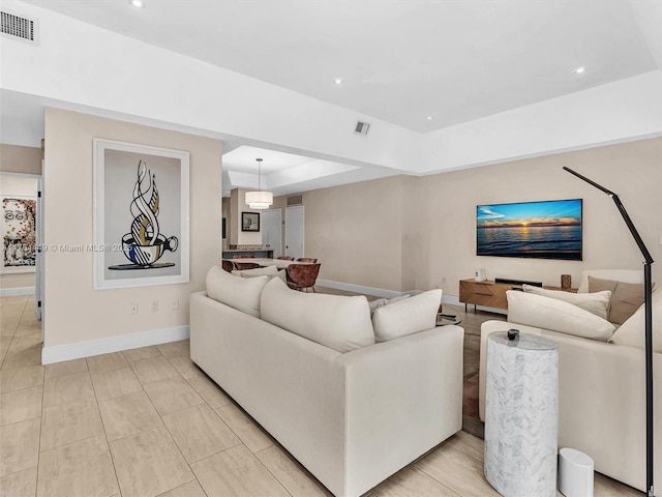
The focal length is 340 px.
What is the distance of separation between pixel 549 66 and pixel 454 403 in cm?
370

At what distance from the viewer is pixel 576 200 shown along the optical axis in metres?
4.65

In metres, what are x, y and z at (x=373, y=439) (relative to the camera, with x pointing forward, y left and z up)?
(1.54, -0.20, -0.87)

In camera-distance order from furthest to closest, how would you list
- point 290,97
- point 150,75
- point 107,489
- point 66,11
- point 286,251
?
1. point 286,251
2. point 290,97
3. point 150,75
4. point 66,11
5. point 107,489

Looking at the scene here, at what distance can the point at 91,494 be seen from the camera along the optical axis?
1.61 metres

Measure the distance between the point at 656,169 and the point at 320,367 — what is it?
16.0 ft

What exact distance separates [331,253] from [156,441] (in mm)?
6279

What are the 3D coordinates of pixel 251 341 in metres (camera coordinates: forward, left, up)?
(2.12, 0.50, -0.58)

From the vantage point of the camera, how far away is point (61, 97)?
297 cm

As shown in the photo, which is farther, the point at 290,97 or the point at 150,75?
the point at 290,97

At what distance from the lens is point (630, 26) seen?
116 inches

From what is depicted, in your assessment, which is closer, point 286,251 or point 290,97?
point 290,97

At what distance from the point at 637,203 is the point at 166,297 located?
582 centimetres

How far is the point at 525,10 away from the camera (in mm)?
2746

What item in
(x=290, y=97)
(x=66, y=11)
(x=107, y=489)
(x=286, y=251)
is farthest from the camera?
(x=286, y=251)

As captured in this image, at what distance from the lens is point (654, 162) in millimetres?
4031

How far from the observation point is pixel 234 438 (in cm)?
205

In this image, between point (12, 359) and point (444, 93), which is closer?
point (12, 359)

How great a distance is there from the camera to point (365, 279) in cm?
725

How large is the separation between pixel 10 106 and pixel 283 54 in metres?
2.63

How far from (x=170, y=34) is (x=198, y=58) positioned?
44 centimetres

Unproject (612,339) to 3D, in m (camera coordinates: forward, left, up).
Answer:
(1.77, -1.48, -0.48)

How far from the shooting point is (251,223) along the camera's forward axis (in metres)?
9.36
